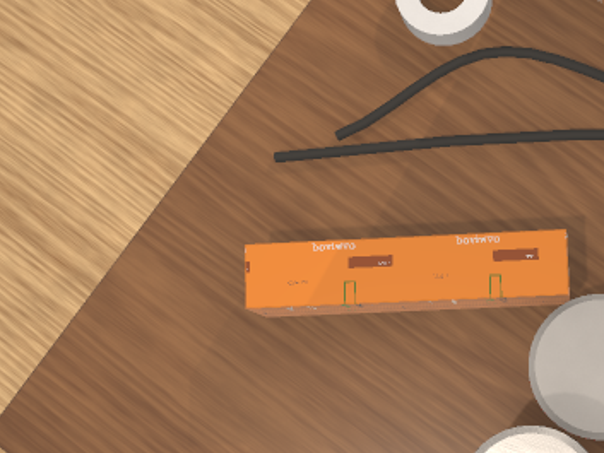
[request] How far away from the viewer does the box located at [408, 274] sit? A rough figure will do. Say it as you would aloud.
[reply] sixty-four centimetres
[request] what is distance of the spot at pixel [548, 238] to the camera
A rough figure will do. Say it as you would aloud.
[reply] sixty-two centimetres
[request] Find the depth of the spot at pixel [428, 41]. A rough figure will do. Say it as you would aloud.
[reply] seventy-one centimetres
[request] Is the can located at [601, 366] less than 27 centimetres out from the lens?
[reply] no
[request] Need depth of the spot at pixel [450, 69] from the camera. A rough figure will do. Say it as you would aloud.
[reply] seventy centimetres
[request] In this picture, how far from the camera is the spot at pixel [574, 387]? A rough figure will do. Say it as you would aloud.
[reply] sixty-one centimetres
